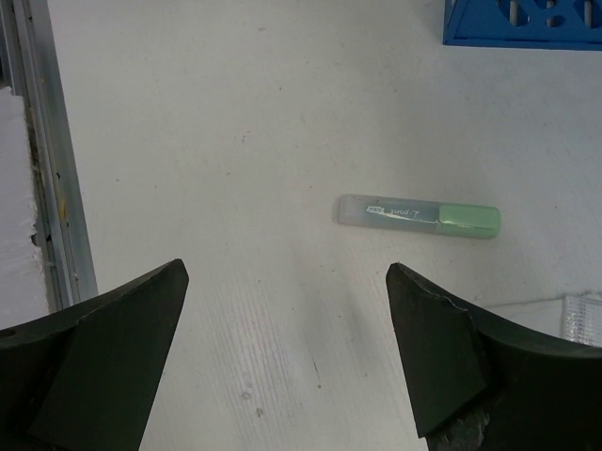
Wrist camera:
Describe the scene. A pale, scuffed tabletop is seen from above, with two dark gripper fingers at the bottom of the view. A small translucent tube with a light green end lies on the table. Part of a blue plastic container shows at the top right, and a metal rail runs along the left side.
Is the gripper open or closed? The gripper is open, with a wide gap between its fingers.
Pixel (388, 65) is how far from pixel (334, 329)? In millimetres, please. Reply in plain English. Around 227 millimeters, point to point.
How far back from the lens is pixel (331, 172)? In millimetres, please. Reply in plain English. It's about 302 millimeters away.
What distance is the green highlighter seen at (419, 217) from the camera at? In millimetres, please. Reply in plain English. It's 273 millimeters away.
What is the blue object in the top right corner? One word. Basket
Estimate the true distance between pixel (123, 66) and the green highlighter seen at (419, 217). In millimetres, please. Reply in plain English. My estimate is 310 millimeters.
